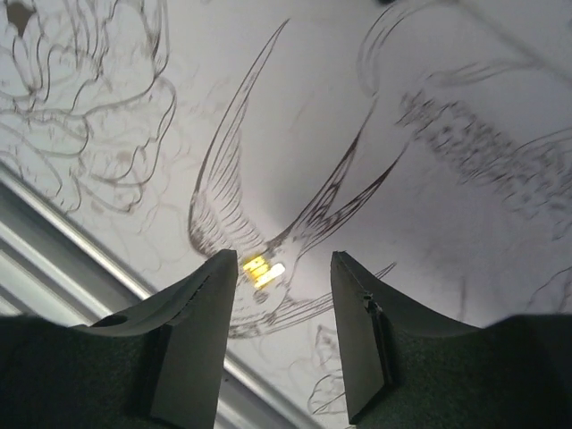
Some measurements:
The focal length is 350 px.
Tell me if the spot at pixel (271, 404) is beyond 140 mm from the camera.
=> yes
What's the depth of the spot at pixel (206, 290) in this frame? In mm, please. Reply in plain English.
=> It's about 98 mm away.
I'd like the distance from the camera to the spot at pixel (278, 56). In mm, please. Reply in plain English.
=> Around 162 mm.
Give an estimate of the distance between the spot at pixel (206, 290) and the spot at pixel (271, 404). In mm, please. Reply in plain English.
=> Around 163 mm.
What is the direct line distance between the spot at pixel (271, 346) and the spot at pixel (40, 110)? In mm, please. Reply in plain English.
=> approx 182 mm
